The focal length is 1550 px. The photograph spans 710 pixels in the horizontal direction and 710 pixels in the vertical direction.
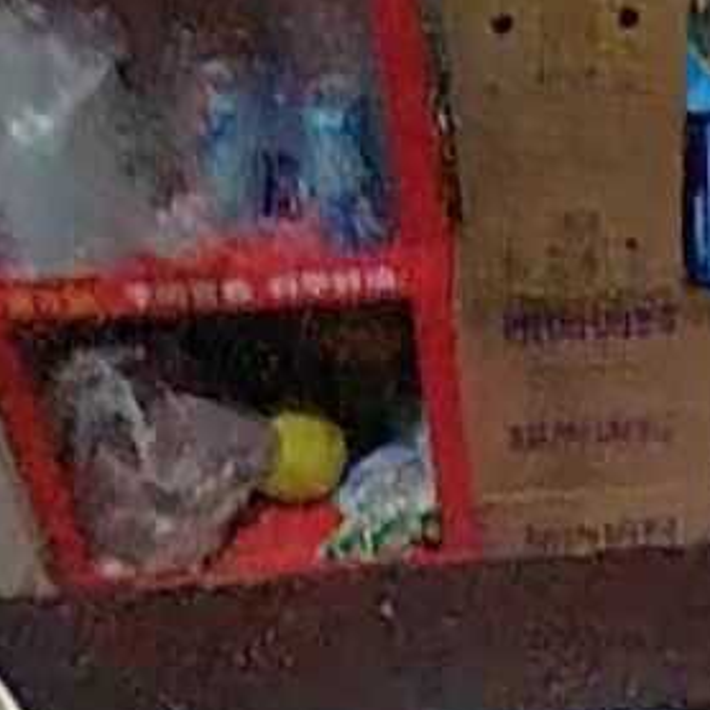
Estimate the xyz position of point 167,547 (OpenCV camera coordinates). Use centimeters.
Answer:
(-19.8, 20.5, 166.2)

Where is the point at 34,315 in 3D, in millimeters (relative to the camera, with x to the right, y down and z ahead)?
(-294, -35, 1485)

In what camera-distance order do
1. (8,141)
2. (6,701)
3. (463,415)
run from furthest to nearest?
(463,415), (8,141), (6,701)

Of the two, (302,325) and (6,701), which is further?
(302,325)

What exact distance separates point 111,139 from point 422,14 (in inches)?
11.49

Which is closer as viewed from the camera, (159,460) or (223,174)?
(223,174)

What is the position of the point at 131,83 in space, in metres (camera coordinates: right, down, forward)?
(-0.186, -0.228, 1.365)

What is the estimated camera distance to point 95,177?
1.373 m

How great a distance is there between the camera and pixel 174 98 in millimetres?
1381

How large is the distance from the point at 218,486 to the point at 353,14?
56.1 cm

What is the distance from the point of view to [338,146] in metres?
1.396

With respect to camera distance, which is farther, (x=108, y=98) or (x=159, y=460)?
(x=159, y=460)

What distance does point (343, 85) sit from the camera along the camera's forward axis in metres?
1.358

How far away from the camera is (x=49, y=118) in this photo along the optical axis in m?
1.293

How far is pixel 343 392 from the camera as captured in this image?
5.463 feet

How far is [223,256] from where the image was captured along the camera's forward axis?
1.442 metres

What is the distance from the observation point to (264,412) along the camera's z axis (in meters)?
1.660

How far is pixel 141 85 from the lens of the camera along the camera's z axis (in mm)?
1363

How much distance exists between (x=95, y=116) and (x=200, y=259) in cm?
16.5

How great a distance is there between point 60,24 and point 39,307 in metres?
0.295

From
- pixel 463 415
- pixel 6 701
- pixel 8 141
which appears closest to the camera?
pixel 6 701

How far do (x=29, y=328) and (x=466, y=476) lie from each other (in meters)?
0.453

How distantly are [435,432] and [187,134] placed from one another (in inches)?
15.48
